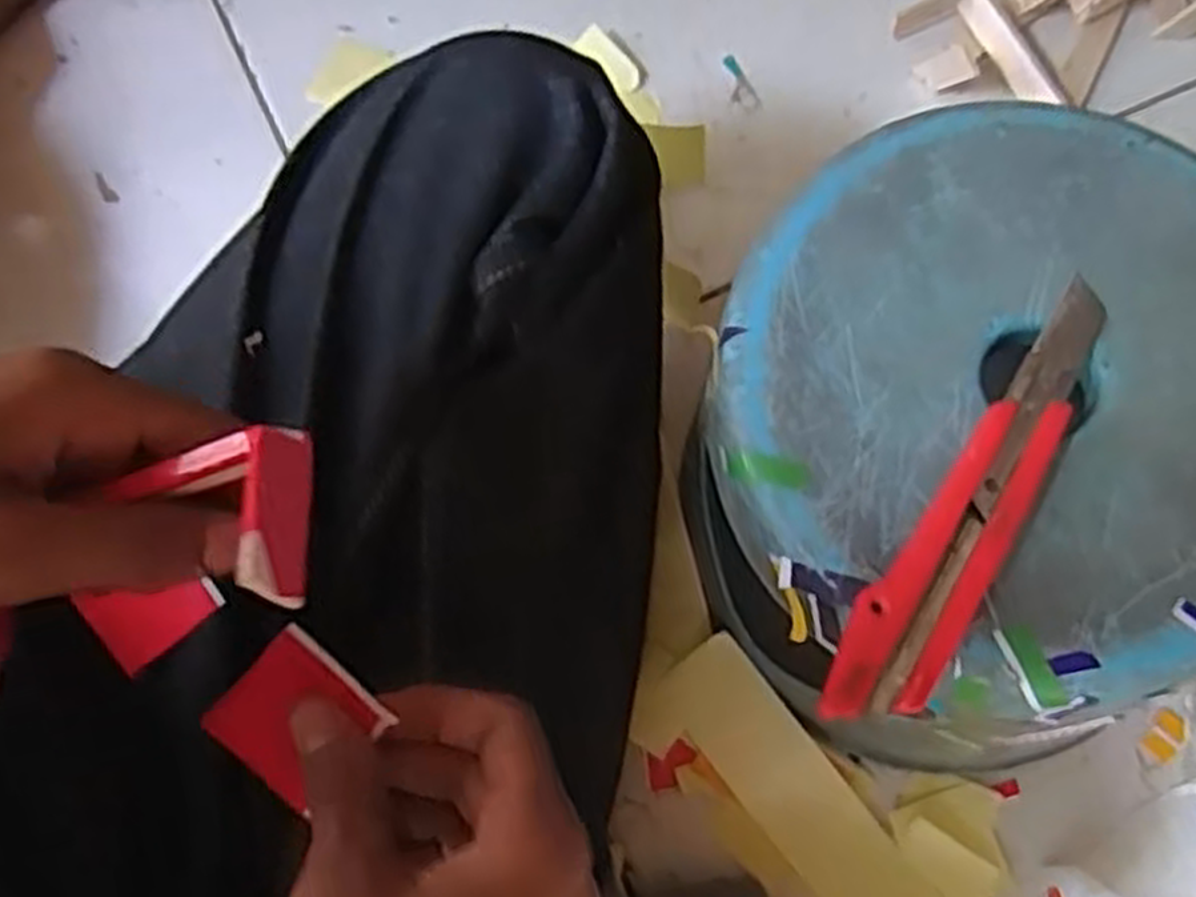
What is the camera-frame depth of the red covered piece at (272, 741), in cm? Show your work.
Edges: (272, 639), (378, 736)
True size across the line of sight ~ 4.2 cm
Size in pixels = sqrt((378 - 272)**2 + (736 - 639)**2) = 144 px
Focal length ~ 1070 px
Depth = focal length * true size / size in pixels = 1070 * 4.2 / 144 = 31.2 cm
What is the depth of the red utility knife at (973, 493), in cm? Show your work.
Edges: (1091, 288), (850, 720)
True size across the line of sight ~ 16.4 cm
Size in pixels = sqrt((1091 - 850)**2 + (720 - 288)**2) = 495 px
Depth = focal length * true size / size in pixels = 1070 * 16.4 / 495 = 35.5 cm
